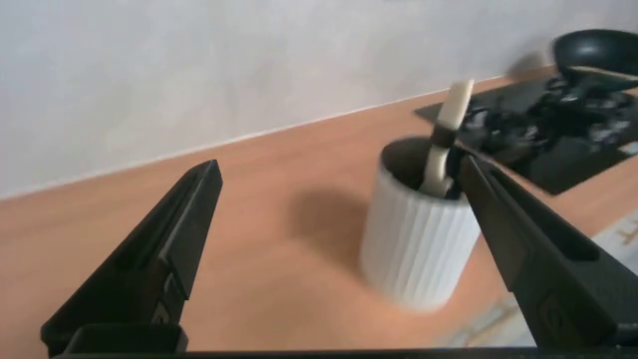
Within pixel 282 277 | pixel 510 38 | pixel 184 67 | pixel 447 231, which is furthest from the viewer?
pixel 510 38

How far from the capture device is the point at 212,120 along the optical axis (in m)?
0.75

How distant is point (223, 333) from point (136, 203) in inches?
12.28

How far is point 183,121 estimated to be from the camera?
720 millimetres

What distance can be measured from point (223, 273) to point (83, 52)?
1.489 feet

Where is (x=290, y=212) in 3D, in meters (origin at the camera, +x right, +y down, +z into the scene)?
(-0.046, 0.055, 0.594)

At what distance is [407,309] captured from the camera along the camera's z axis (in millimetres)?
459

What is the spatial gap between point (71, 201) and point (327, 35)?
625 mm

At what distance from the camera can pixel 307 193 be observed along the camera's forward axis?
0.64m

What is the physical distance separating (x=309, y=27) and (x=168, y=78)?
0.32m

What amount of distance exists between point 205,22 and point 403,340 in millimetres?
640

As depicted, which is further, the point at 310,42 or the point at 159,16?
the point at 310,42

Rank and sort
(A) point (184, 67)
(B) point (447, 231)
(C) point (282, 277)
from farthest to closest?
(A) point (184, 67) → (C) point (282, 277) → (B) point (447, 231)

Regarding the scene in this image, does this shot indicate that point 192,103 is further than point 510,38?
No

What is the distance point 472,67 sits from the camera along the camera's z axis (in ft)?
3.47

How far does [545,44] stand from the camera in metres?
1.06

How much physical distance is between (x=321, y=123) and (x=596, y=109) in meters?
0.68

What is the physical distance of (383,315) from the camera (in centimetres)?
45.0

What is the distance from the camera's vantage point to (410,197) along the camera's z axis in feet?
1.13

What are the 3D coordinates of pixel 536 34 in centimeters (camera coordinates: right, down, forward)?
(72.9, -48.6, 105.4)

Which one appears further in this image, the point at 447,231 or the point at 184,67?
the point at 184,67

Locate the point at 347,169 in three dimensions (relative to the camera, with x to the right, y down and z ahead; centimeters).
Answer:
(6.9, -3.0, 70.8)

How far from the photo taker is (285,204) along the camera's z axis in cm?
61.0
